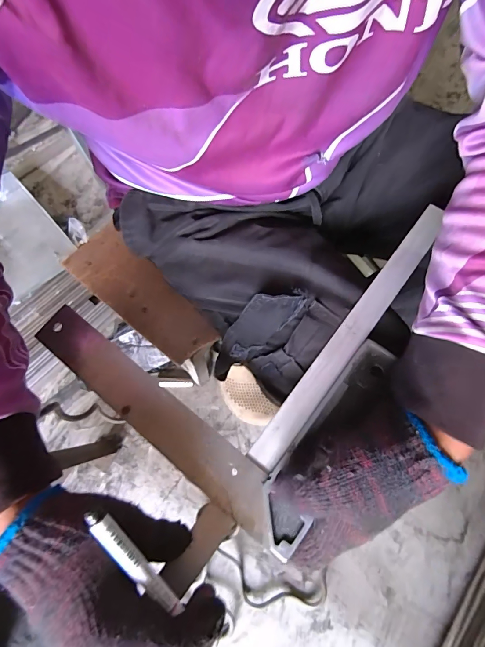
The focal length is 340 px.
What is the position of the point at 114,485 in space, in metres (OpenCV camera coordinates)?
(-0.244, 0.310, 0.655)

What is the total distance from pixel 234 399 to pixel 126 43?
1.919 ft

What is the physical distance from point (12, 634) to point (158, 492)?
0.41m

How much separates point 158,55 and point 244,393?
1.876ft

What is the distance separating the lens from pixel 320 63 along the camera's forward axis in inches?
9.18

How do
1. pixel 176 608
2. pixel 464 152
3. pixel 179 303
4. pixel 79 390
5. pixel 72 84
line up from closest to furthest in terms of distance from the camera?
pixel 72 84
pixel 176 608
pixel 464 152
pixel 179 303
pixel 79 390

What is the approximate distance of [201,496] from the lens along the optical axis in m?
0.65

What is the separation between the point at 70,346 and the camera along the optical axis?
1.091ft

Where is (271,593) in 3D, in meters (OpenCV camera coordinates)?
(0.050, 0.470, 0.598)

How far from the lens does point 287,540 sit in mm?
260

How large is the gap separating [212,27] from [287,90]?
0.261 feet

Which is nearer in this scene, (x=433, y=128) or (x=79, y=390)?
(x=433, y=128)

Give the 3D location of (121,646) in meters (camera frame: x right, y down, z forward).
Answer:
(-0.069, 0.183, 0.195)

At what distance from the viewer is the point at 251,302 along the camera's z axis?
335mm

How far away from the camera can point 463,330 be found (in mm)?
226

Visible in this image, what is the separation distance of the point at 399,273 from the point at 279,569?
57.2cm

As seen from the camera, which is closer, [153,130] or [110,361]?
[153,130]

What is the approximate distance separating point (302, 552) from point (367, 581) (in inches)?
19.13

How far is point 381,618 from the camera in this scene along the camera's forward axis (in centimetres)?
59.2

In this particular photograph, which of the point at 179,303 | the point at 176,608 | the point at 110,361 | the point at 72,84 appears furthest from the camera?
the point at 179,303

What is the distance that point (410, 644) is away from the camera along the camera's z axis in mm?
579

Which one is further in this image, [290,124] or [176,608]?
[290,124]

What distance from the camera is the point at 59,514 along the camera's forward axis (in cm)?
22.3
